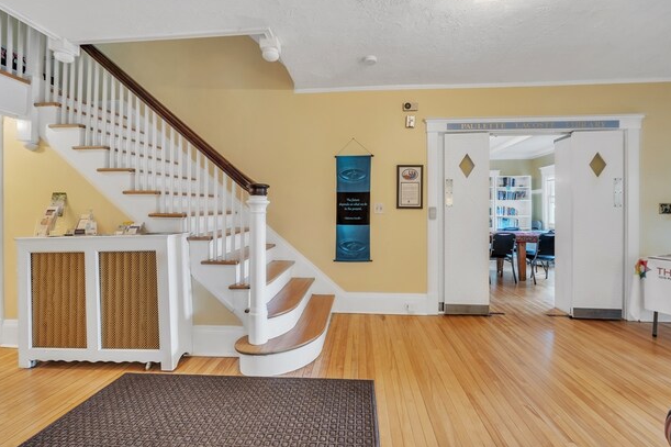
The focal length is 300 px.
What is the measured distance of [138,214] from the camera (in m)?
2.60

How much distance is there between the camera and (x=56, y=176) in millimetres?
2699

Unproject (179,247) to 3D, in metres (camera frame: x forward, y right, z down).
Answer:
(2.40, -1.26, 0.20)

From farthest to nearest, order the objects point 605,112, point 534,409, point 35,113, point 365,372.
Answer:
point 605,112 → point 35,113 → point 365,372 → point 534,409

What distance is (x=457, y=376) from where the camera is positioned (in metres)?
2.22

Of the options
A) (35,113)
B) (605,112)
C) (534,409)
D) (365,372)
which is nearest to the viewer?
(534,409)

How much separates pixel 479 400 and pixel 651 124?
379 centimetres

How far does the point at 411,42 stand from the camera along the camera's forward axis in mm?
2689

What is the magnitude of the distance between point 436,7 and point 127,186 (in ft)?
9.50

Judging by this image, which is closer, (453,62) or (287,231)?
(453,62)

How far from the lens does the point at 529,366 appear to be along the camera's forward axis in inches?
93.8

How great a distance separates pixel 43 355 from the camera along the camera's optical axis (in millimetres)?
2298

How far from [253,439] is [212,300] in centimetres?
124

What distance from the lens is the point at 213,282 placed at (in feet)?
8.20

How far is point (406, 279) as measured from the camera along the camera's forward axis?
359 cm

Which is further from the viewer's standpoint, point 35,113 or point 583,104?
point 583,104

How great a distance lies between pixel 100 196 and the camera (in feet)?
8.72

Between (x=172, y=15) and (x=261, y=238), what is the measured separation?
1.86 m

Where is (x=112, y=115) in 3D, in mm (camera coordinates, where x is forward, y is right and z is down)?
(2697, -2024, -974)

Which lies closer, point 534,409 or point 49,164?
point 534,409

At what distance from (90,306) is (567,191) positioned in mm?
4900

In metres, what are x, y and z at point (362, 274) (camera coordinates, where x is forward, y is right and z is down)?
(3.61, 0.33, 0.61)

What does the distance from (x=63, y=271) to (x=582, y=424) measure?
3653mm
